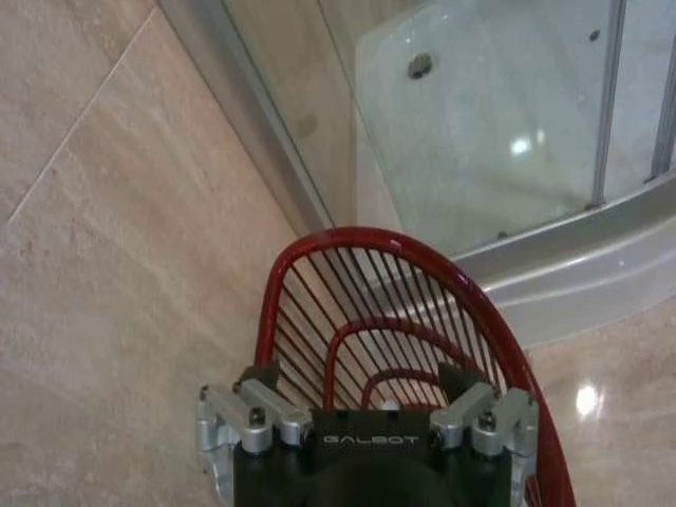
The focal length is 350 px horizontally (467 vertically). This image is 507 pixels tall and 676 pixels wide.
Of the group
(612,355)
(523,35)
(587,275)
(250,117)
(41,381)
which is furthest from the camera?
(523,35)

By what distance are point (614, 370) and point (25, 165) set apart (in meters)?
0.75

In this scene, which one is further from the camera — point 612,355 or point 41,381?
point 612,355

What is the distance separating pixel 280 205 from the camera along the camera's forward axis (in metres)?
0.44

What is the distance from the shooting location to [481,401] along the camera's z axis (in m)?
0.14

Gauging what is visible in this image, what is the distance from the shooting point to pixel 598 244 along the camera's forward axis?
1.653ft

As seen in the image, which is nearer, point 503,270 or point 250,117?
point 250,117

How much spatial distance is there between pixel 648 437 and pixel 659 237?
0.22 metres

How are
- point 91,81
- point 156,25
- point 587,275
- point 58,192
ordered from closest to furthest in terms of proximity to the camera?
point 58,192 < point 91,81 < point 156,25 < point 587,275

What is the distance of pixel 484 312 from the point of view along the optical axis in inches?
10.83

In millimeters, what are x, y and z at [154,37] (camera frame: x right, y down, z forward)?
(-164, -142, 300)

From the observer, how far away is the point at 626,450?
51.5 cm

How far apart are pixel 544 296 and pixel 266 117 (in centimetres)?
45.8

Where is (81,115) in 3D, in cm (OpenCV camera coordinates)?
(-17.2, -6.9, 22.7)

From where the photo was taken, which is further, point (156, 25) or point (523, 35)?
point (523, 35)

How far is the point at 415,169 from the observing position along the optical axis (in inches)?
25.97

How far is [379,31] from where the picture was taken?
3.677 ft

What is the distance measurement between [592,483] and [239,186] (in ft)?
1.95

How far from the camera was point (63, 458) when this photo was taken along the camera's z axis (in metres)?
0.18

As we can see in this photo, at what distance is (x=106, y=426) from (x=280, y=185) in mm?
269

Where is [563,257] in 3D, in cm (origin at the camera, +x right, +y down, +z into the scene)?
(33.1, 0.3, 51.7)

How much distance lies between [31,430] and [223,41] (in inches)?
11.13

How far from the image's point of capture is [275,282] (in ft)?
1.25
